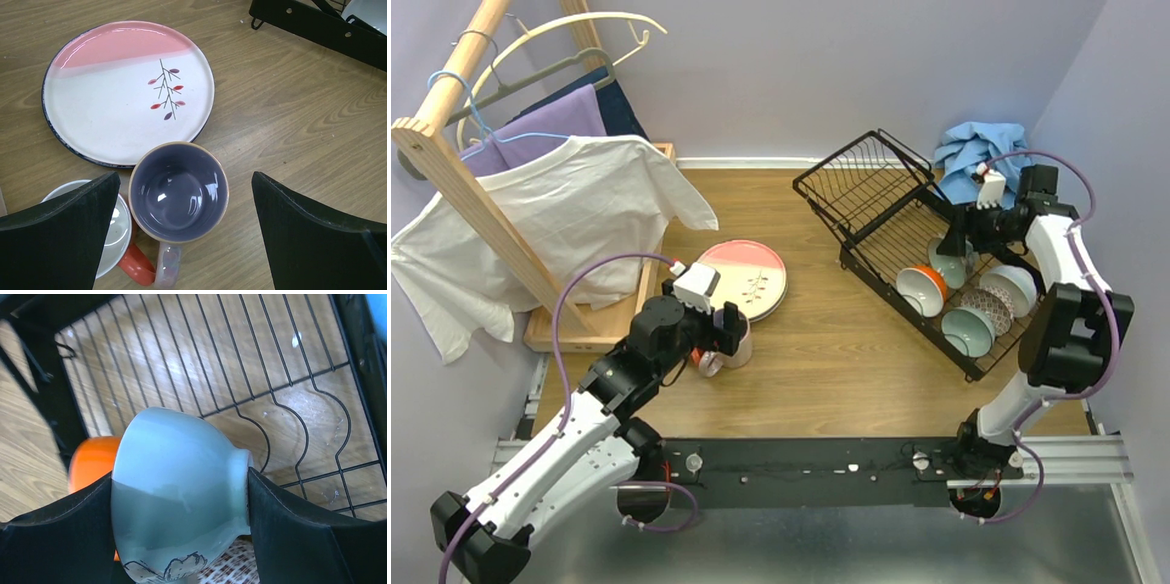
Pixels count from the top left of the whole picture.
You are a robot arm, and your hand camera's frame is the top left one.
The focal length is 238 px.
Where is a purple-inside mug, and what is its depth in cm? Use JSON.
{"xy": [178, 196], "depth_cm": 30.3}
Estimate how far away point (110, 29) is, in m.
0.326
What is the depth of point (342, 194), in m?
0.338
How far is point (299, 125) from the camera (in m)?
0.363
